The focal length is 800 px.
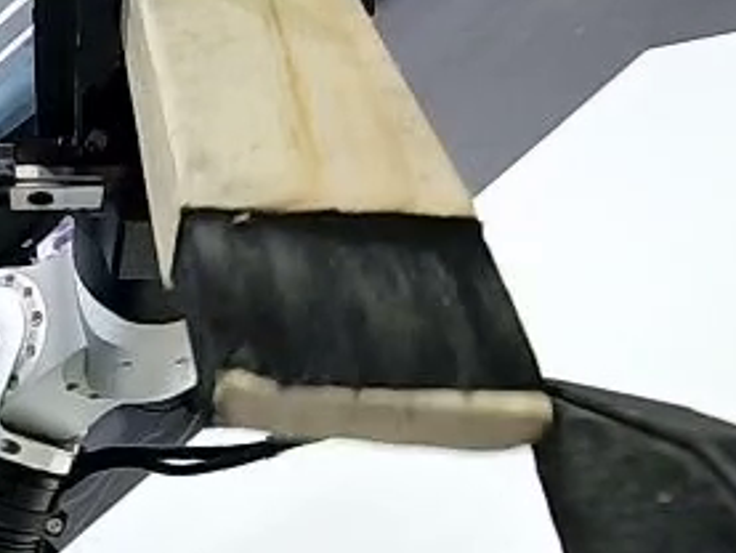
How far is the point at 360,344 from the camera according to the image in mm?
93

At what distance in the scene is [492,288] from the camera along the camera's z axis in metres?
0.106

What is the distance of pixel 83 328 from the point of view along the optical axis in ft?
0.850

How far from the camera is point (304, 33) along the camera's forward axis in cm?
13.3

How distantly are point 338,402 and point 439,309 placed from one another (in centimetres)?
1.9

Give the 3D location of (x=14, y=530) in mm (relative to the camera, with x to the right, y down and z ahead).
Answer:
(-127, 92, 268)

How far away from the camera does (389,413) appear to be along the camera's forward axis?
9.0cm

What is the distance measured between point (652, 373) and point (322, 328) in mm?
355

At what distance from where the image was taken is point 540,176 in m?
0.697

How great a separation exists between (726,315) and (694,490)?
0.377 metres

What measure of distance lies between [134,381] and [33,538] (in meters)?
0.076

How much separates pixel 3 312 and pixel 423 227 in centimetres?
20.5

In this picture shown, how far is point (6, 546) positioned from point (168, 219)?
0.717 ft

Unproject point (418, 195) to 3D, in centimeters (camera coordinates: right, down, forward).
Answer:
(0.6, -1.1, 11.4)

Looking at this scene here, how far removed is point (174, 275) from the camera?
0.102 m

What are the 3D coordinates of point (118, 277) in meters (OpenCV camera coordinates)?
(-0.076, 0.000, 0.239)

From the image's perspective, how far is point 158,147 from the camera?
0.114 m

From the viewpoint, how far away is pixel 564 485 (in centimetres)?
9.1
